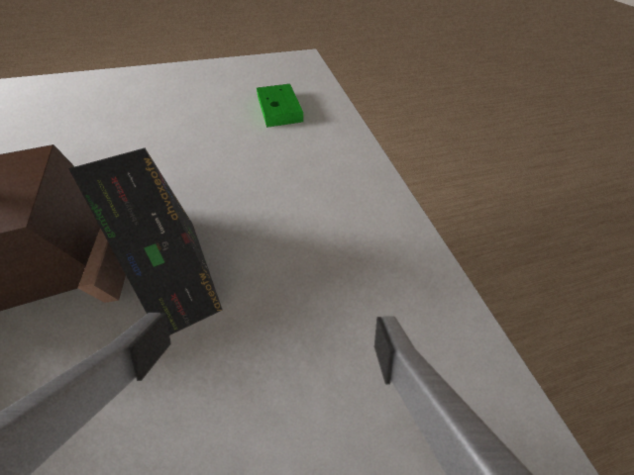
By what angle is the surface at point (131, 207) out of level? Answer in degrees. 41 degrees
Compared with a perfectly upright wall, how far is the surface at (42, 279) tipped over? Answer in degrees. 0 degrees
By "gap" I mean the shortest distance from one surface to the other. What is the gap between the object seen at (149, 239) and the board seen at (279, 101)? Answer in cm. 16.1 centimeters
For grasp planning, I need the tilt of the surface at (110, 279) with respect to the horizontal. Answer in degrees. 90 degrees
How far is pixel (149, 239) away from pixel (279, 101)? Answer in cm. 24.7 centimeters
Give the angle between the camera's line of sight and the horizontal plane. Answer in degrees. 55 degrees
